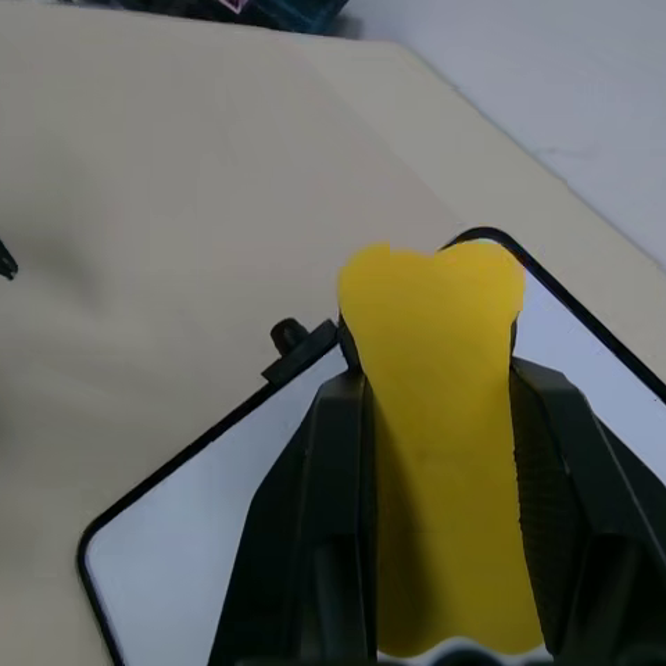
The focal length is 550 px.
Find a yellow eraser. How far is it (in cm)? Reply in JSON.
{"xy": [434, 457], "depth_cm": 9.1}
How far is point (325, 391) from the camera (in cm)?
8.7
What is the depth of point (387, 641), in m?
0.087
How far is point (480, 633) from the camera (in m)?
0.087
